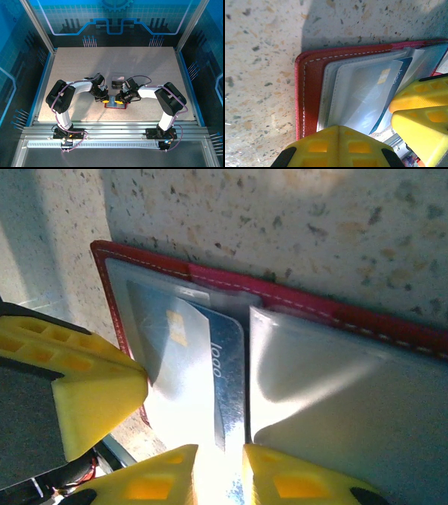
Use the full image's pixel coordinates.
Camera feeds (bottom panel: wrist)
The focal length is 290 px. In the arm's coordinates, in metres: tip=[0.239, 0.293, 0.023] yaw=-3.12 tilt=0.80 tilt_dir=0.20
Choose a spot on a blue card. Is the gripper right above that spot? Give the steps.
Blue card: pixel (201, 362)
Where the gripper would land: (237, 444)
Gap right in the picture ≈ -0.016 m
Gap up in the picture ≈ 0.025 m
Picture right, in the arm's axes = (cos(yaw), sin(yaw)) = (cos(-3.12), sin(-3.12)) = (-1.000, -0.022)
Picture up, in the arm's axes = (-sin(yaw), cos(yaw)) = (0.022, -1.000)
Move = gap right · picture right + gap up · picture up = -0.016 · (-1.000, -0.022) + 0.025 · (0.022, -1.000) = (0.017, -0.025) m
Goal = tip + move = (0.239, 0.293) + (0.017, -0.025) = (0.256, 0.268) m
Length of the move = √(0.017² + (-0.025)²) = 0.030 m
Lined up (within 0.02 m)? 0.030 ≥ 0.02, so no
